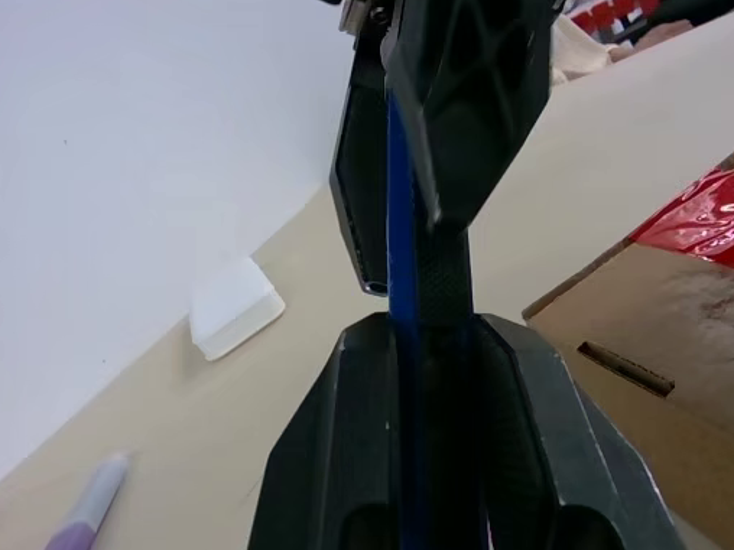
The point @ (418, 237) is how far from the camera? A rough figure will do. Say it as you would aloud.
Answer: Nine centimetres
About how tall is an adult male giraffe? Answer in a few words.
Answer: About 5 to 6 metres
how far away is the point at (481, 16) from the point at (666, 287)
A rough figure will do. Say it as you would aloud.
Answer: Twelve centimetres
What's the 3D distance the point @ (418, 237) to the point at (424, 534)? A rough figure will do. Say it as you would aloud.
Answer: Four centimetres
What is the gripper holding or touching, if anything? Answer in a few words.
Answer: A thin, flat blue object
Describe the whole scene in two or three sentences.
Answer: Black gripper parts fill the middle of the view, with a thin blue object between them, above a pale tabletop next to a white wall. A small white block and a pen-like object with a white and purple body are on the left. On the right is an open cardboard box with something shiny and red at its edge.
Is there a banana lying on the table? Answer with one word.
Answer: No
